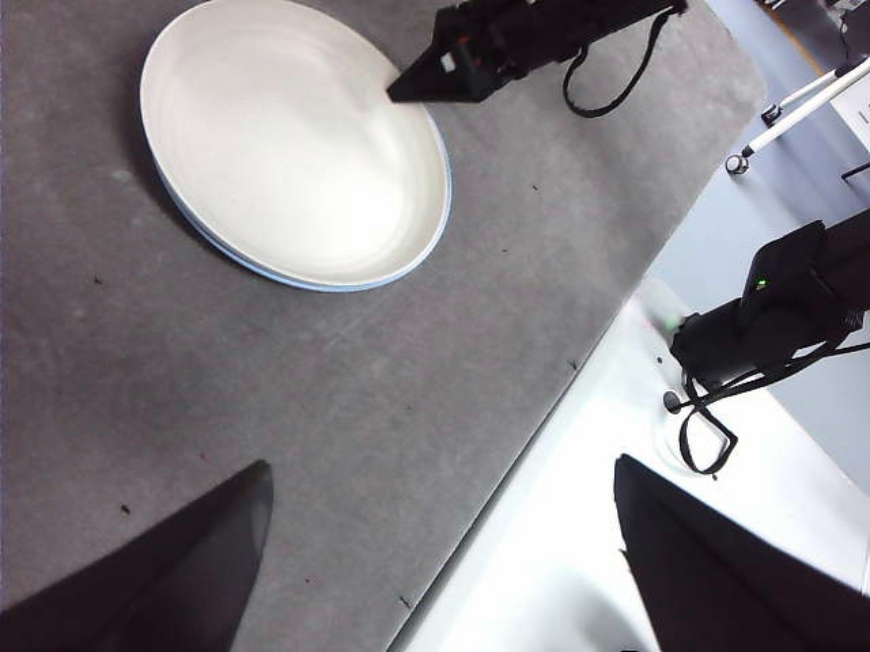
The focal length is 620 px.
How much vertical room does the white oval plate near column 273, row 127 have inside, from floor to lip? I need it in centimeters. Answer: 2.0
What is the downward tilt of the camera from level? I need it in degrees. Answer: 54
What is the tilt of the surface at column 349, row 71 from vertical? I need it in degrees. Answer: 62
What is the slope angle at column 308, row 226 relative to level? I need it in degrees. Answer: 3
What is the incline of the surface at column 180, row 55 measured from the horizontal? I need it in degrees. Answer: 43
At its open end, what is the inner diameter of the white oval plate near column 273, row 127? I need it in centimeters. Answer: 20.4
